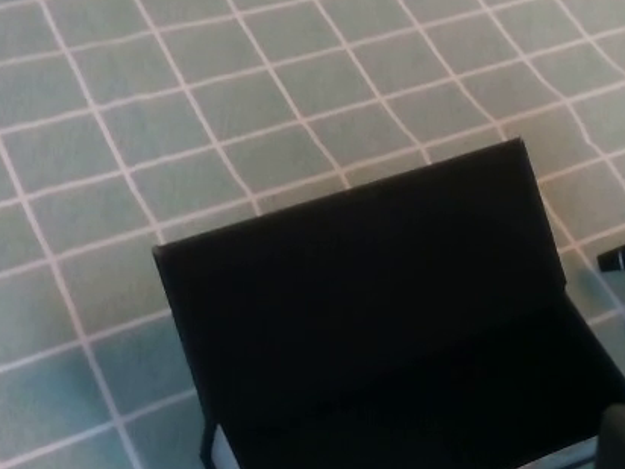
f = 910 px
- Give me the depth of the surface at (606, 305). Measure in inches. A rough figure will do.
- 17 inches
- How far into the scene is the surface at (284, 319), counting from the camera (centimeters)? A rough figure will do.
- 35 centimeters
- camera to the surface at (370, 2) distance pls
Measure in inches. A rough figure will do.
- 21 inches
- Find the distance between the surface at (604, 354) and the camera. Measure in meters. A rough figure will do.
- 0.38 meters
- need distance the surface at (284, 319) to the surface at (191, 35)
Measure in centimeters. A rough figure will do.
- 21 centimeters
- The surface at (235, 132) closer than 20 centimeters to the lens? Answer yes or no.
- no
